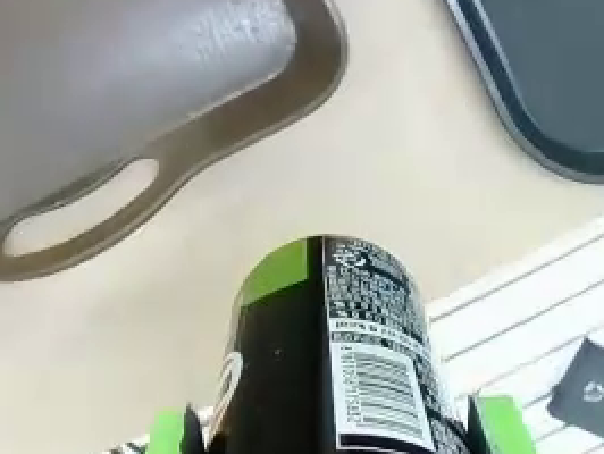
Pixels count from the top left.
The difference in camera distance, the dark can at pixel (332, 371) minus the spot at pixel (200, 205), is -25.8 centimeters.
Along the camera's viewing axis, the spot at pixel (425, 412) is 11.7 centimeters out.
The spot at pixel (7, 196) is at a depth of 37.4 centimeters.
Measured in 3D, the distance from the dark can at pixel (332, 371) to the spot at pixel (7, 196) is 29.1 centimeters.
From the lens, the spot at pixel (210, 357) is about 40.0 centimeters away.
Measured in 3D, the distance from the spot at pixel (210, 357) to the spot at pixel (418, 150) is 14.3 centimeters.
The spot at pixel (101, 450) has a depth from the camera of 41.0 centimeters.
